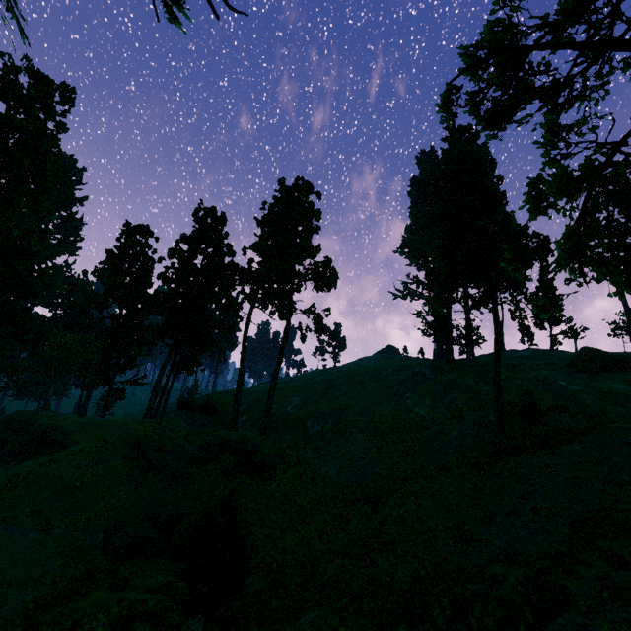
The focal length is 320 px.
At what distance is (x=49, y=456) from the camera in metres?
29.5

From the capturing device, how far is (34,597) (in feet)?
37.5

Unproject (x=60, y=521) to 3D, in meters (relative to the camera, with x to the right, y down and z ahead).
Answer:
(-18.68, 15.07, 23.12)

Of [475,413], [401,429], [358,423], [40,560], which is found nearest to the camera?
[40,560]

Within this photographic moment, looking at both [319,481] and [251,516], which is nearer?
[251,516]

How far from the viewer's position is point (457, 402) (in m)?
35.7

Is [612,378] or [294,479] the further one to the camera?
[612,378]

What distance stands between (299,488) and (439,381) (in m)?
25.7

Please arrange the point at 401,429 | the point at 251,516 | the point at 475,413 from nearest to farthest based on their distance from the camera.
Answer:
1. the point at 251,516
2. the point at 475,413
3. the point at 401,429

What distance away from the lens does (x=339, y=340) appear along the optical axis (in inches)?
3061

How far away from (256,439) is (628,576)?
84.1ft

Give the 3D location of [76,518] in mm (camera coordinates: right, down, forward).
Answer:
(-17998, 15252, 23750)

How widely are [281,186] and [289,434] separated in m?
33.7

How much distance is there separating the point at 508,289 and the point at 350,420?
49661 mm

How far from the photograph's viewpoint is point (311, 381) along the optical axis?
5991 centimetres

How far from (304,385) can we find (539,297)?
51.6 metres

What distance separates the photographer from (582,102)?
894 centimetres

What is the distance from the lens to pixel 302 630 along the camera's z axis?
460 inches

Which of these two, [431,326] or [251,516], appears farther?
[431,326]

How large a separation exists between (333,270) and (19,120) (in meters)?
42.9

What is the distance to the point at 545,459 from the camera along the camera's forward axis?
714 inches

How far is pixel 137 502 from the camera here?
25719mm

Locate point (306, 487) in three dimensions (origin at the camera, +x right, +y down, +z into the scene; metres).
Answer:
(-0.80, 14.61, 26.80)
